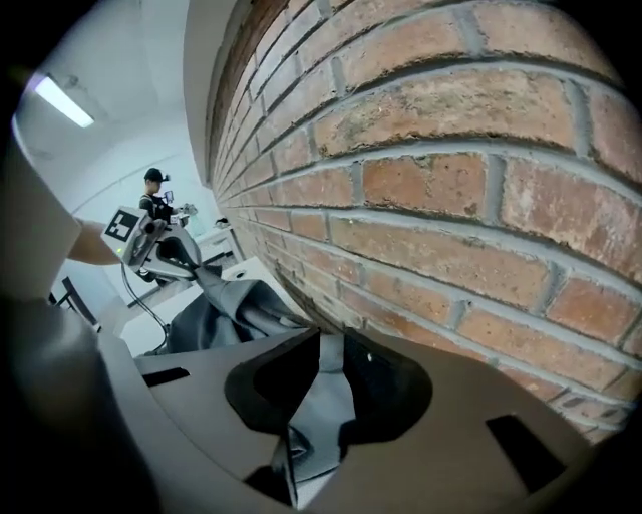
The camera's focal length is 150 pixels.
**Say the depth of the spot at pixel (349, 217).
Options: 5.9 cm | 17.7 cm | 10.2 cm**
17.7 cm

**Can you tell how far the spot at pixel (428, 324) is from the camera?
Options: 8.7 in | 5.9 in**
5.9 in

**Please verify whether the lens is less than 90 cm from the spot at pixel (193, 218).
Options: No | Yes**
No

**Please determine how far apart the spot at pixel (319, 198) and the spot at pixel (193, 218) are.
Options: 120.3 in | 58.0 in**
120.3 in

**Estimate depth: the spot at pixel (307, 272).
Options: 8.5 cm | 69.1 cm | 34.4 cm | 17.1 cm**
34.4 cm

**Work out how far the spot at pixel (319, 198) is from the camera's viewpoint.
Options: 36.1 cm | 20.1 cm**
20.1 cm

